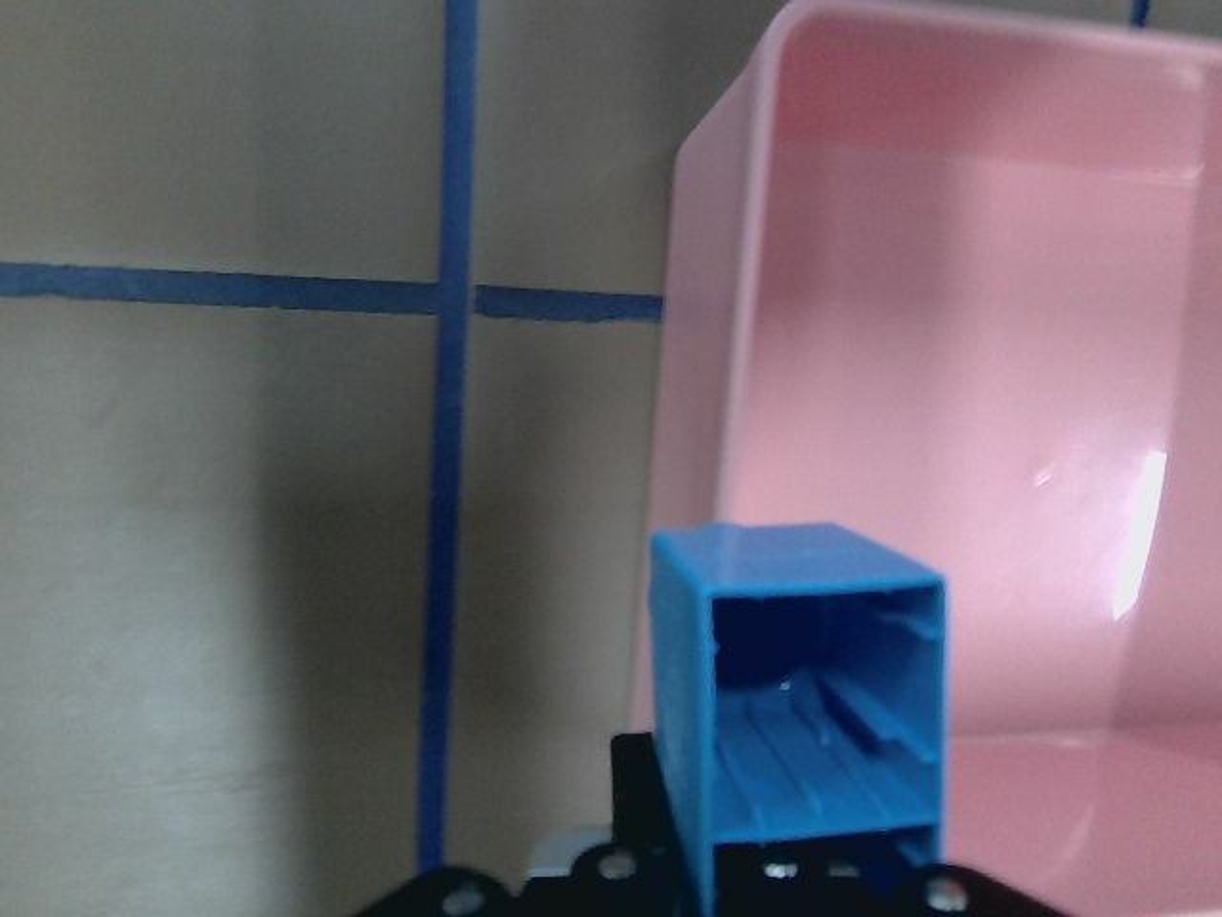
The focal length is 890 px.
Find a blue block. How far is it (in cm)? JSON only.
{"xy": [799, 635], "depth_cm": 16.1}
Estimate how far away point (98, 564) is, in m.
0.285
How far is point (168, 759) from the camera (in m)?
0.299
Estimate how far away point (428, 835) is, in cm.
32.2
